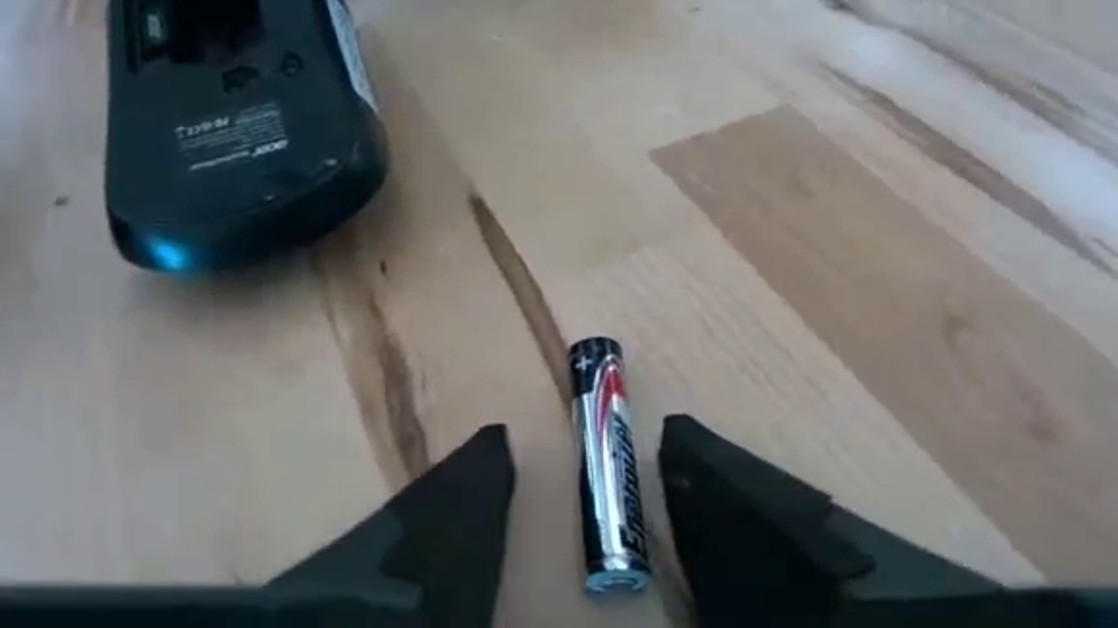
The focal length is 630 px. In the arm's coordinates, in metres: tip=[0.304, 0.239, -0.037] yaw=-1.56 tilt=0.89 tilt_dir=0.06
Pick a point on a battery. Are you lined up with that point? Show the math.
Battery: at (610, 465)
Spot straight below the gripper: (598, 455)
Error right in the image ≈ 0.001 m
Error up in the image ≈ -0.006 m
Image right, in the arm's axes = (cos(yaw), sin(yaw)) = (cos(-1.56), sin(-1.56)) = (0.011, -1.000)
Image up, in the arm's axes = (-sin(yaw), cos(yaw)) = (1.000, 0.011)
Move = error right · image right + error up · image up = 0.001 · (0.011, -1.000) + (-0.006) · (1.000, 0.011) = (-0.006, -0.001) m
Target = tip + move = (0.304, 0.239) + (-0.006, -0.001) = (0.298, 0.238) m
Length of the move = √((-0.006)² + (-0.001)²) = 0.006 m
Lined up (within 0.02 m)? 0.006 < 0.02, so yes
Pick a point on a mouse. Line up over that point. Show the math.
Mouse: at (230, 116)
Spot straight below the gripper: (598, 455)
Error right in the image ≈ -0.076 m
Error up in the image ≈ 0.072 m
Image right, in the arm's axes = (cos(yaw), sin(yaw)) = (cos(-1.56), sin(-1.56)) = (0.011, -1.000)
Image up, in the arm's axes = (-sin(yaw), cos(yaw)) = (1.000, 0.011)
Move = error right · image right + error up · image up = -0.076 · (0.011, -1.000) + 0.072 · (1.000, 0.011) = (0.071, 0.077) m
Target = tip + move = (0.304, 0.239) + (0.071, 0.077) = (0.375, 0.316) m
Length of the move = √(0.071² + 0.077²) = 0.105 m
Lined up already (within 0.02 m)? 0.105 ≥ 0.02, so no
